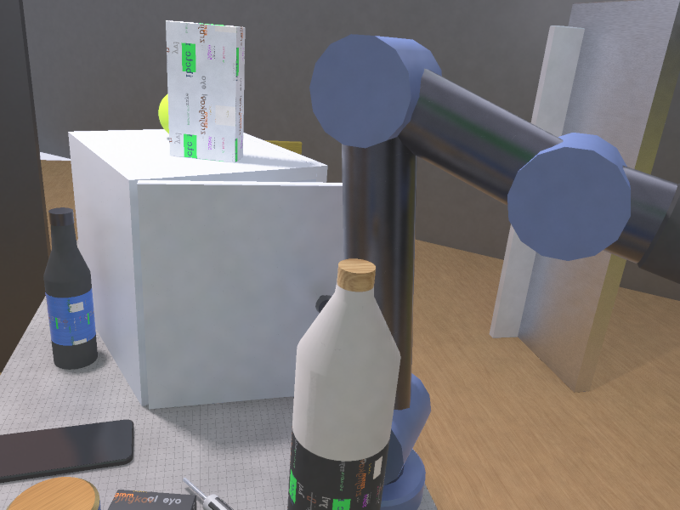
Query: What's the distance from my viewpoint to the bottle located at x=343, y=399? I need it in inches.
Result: 17.5 inches
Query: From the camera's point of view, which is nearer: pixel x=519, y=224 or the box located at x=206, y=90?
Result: pixel x=519, y=224
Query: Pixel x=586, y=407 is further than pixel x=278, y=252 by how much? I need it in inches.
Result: 53.5 inches
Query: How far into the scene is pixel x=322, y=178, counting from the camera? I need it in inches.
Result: 31.5 inches
